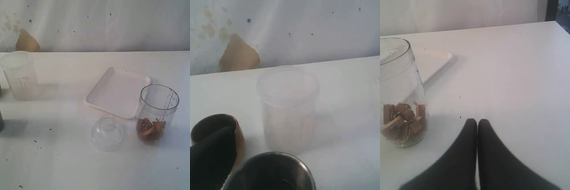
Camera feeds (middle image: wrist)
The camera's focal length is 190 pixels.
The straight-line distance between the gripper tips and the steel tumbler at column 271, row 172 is 14.9 centimeters.
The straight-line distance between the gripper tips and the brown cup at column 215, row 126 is 27.7 centimeters.
